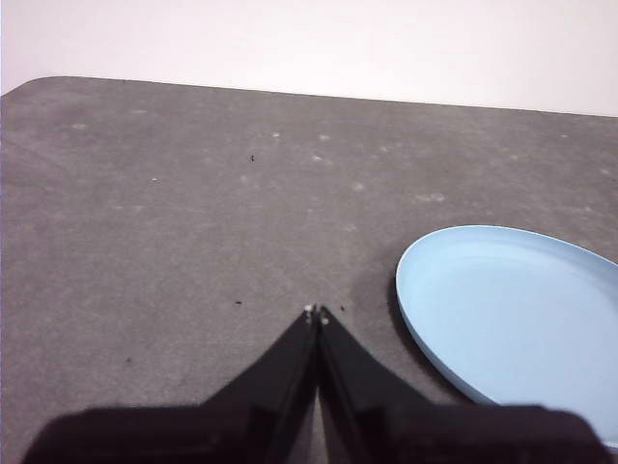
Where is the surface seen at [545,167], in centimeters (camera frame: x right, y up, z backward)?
(30.0, 8.6, -57.9)

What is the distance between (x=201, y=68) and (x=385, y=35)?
0.298m

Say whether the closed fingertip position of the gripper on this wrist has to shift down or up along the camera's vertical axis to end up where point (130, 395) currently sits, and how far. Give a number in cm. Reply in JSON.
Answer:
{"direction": "down", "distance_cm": 6.0}

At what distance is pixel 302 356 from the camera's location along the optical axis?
0.099 m

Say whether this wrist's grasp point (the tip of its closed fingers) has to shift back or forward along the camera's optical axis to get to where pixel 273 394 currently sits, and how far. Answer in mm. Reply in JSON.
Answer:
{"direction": "back", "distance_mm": 50}

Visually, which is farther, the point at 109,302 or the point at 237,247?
the point at 237,247

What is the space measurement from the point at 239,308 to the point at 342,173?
0.250 m

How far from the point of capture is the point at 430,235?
35.8 centimetres

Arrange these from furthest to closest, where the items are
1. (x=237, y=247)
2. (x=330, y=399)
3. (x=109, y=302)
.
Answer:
(x=237, y=247) → (x=109, y=302) → (x=330, y=399)

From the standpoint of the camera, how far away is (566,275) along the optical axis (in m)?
0.363

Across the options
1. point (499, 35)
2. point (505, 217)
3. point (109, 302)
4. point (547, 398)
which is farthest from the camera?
point (499, 35)

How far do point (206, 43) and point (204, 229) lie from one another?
0.432m

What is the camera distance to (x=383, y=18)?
687 mm

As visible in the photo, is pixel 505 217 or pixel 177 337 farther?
pixel 505 217

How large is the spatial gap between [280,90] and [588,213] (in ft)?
1.607

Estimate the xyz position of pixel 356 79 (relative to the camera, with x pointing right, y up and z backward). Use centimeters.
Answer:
(6.8, 25.7, -73.6)

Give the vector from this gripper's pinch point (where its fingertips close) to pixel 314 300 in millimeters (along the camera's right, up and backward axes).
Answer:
(-1, -22, -183)

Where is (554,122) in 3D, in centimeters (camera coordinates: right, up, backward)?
(40.8, 19.0, -75.6)

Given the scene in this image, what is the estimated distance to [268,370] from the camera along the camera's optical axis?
0.092 m

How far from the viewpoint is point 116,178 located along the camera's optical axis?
0.433 metres

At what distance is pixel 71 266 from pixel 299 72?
0.518 meters

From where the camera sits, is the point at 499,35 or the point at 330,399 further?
the point at 499,35

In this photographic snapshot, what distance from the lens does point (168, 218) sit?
382mm

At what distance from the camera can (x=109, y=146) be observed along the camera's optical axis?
492mm

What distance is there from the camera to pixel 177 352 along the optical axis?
0.862 ft

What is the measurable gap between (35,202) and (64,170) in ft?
0.214

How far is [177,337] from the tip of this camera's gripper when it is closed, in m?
0.168
